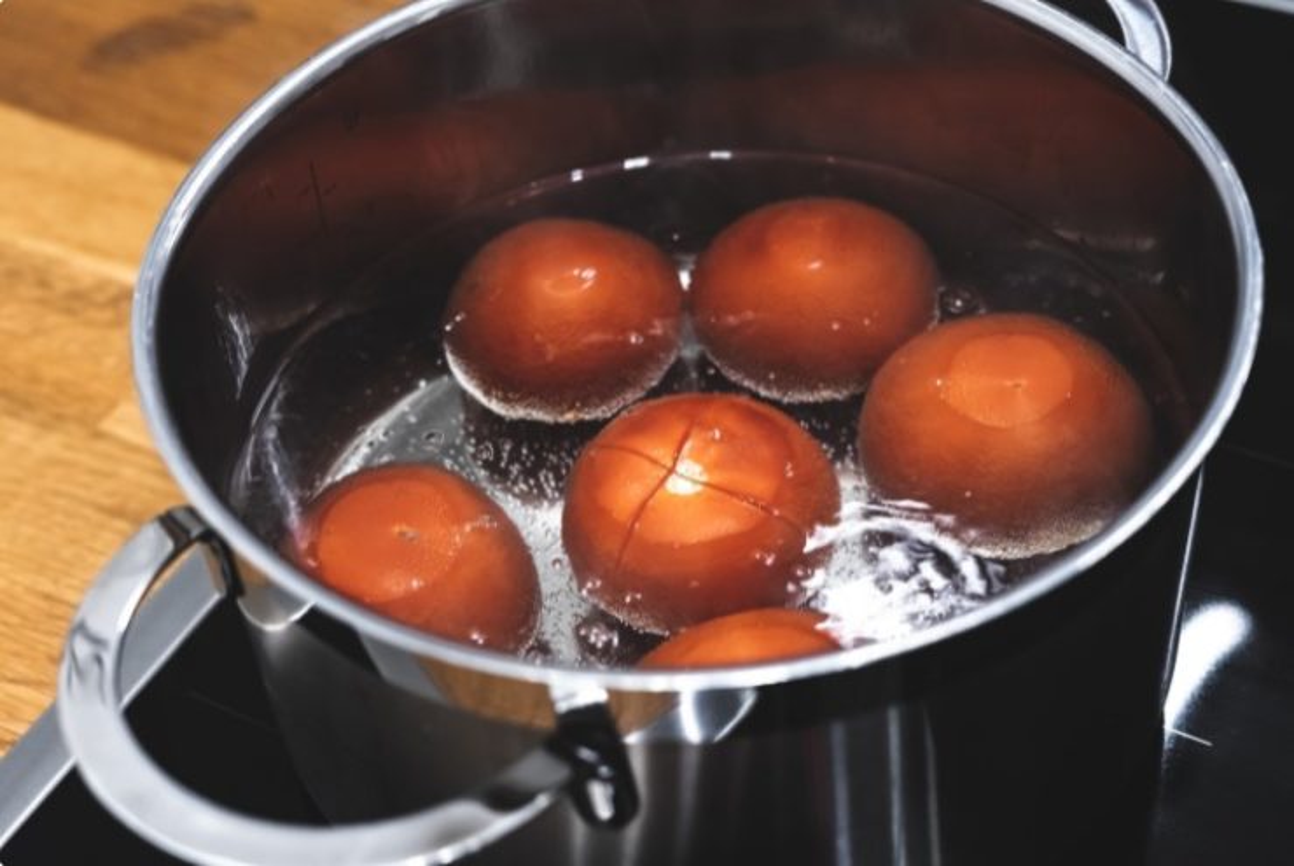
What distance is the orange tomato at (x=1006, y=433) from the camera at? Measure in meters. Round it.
0.62 m
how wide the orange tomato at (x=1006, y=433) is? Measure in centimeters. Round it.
6 cm
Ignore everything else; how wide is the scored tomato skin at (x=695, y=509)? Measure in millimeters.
59 mm
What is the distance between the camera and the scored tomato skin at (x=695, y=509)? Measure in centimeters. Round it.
61 cm
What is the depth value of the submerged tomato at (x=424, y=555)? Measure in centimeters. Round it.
61 cm
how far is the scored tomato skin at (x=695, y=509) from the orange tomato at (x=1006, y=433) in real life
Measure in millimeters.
70 mm
